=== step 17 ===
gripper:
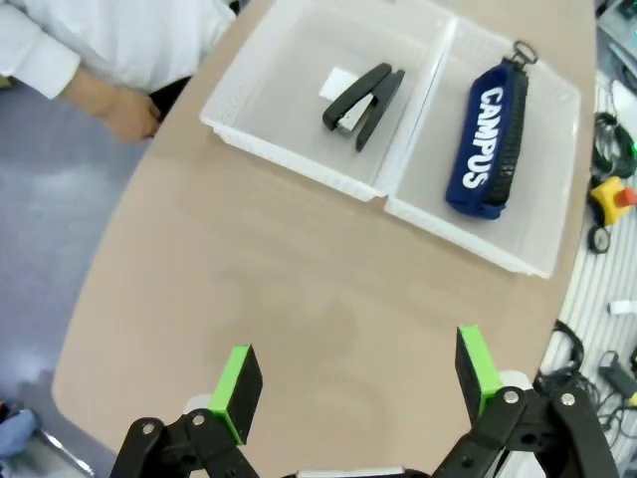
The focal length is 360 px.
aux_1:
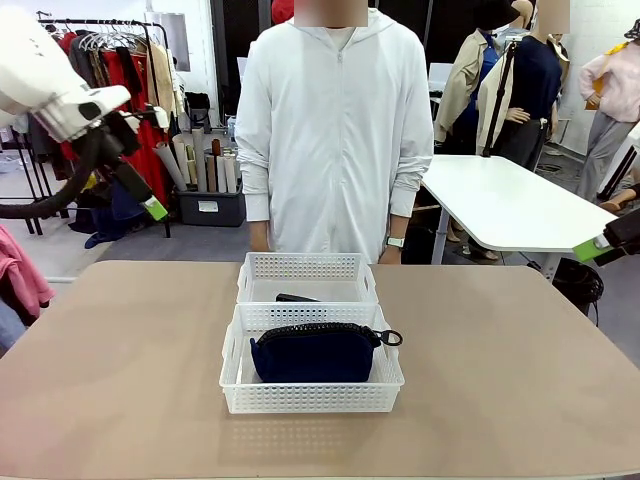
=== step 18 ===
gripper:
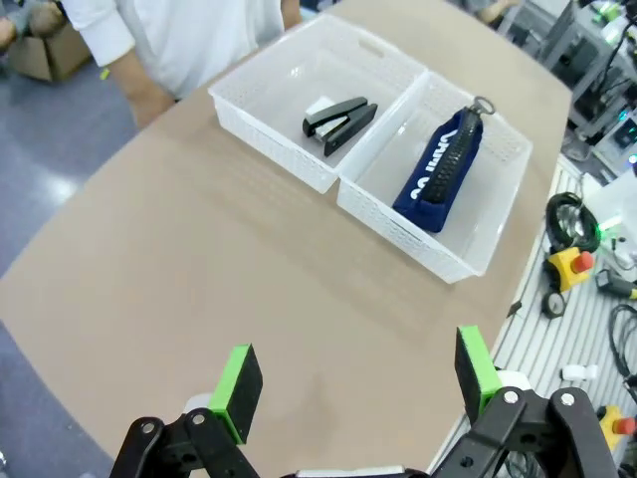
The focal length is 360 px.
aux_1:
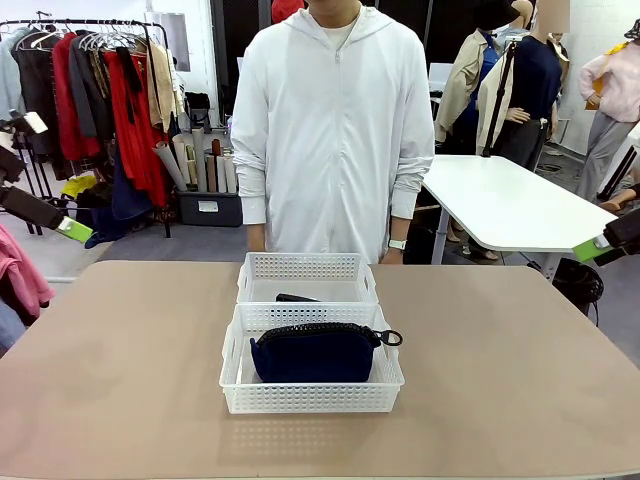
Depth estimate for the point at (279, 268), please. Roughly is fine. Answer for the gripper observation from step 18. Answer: 45 cm
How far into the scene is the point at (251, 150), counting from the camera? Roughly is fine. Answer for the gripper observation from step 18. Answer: 51 cm
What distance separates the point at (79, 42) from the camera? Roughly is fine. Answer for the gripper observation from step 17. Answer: 36 cm
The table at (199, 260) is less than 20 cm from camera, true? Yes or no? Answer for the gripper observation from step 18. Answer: No
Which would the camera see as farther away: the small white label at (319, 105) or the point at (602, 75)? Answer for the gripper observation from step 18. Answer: The point at (602, 75)
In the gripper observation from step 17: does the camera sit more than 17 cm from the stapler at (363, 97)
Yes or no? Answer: Yes
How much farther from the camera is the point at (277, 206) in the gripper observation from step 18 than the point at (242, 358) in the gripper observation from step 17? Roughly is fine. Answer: 35 cm
